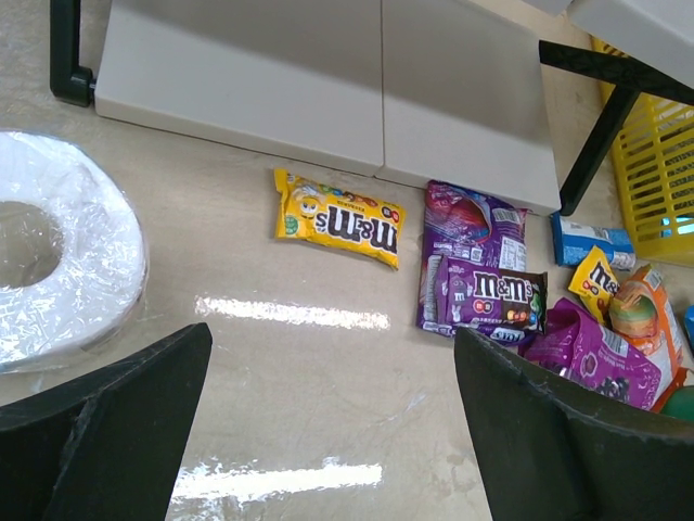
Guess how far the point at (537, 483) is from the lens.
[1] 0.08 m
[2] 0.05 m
[1] 0.08 m
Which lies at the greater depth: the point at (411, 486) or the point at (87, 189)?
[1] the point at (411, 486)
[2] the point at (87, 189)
[1] the point at (411, 486)
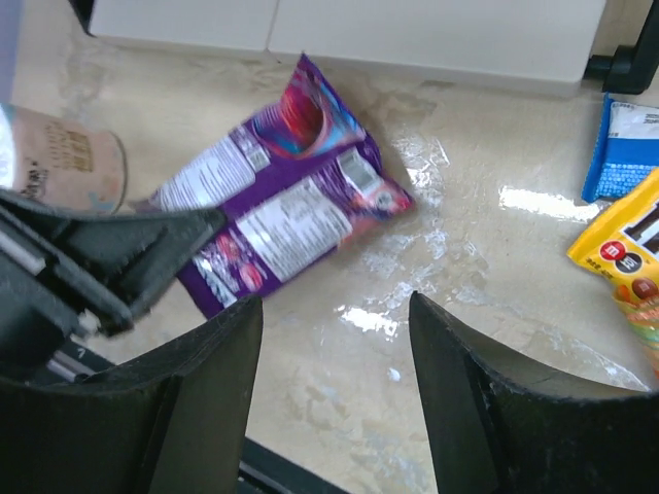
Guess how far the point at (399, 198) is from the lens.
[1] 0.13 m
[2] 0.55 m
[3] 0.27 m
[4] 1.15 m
[3] 0.27 m
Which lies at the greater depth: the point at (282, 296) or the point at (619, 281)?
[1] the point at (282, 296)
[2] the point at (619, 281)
[1] the point at (282, 296)
